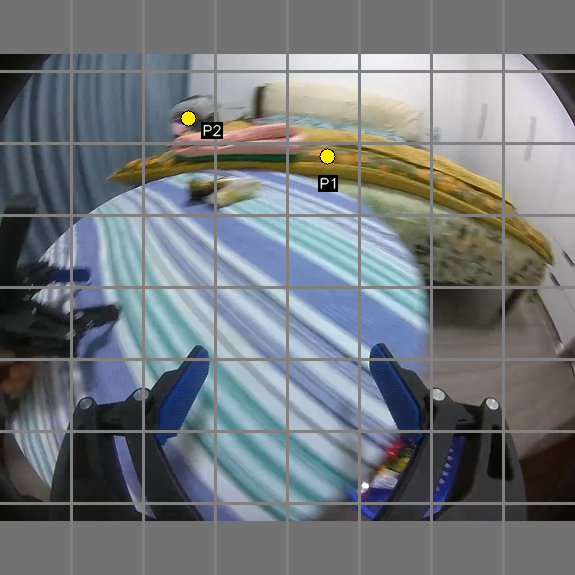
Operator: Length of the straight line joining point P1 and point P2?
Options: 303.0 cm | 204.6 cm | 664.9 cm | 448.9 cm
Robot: 204.6 cm
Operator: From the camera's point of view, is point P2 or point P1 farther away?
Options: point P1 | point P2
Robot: point P2
